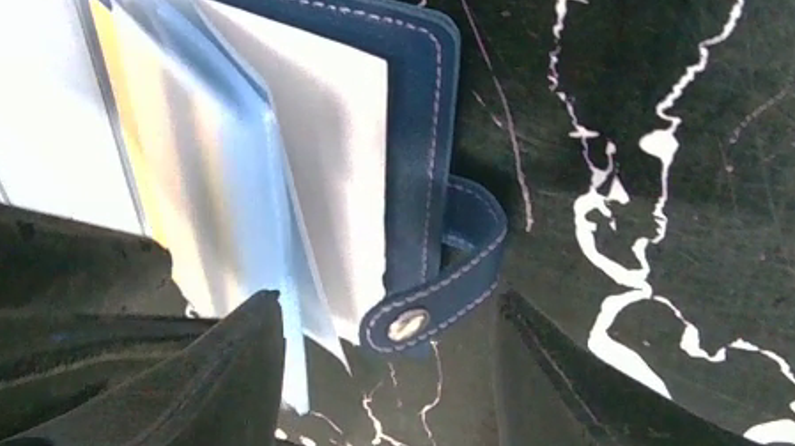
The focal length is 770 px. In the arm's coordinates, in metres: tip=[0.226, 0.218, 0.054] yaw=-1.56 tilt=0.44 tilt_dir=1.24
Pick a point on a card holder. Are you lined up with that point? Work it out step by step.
Card holder: at (441, 211)
Spot straight below the gripper: (447, 195)
Gap right in the picture: about -0.001 m
Gap up in the picture: about -0.006 m
Picture right, in the arm's axes = (cos(yaw), sin(yaw)) = (cos(-1.56), sin(-1.56)) = (0.011, -1.000)
Picture up, in the arm's axes = (-sin(yaw), cos(yaw)) = (1.000, 0.011)
Move = gap right * picture right + gap up * picture up = -0.001 * (0.011, -1.000) + (-0.006) * (1.000, 0.011) = (-0.006, 0.001) m
New position = tip + move = (0.226, 0.218) + (-0.006, 0.001) = (0.220, 0.219) m
Distance to move = sqrt((-0.006)^2 + 0.001^2) = 0.006 m
Lined up (within 0.02 m)? 0.006 < 0.02, so yes
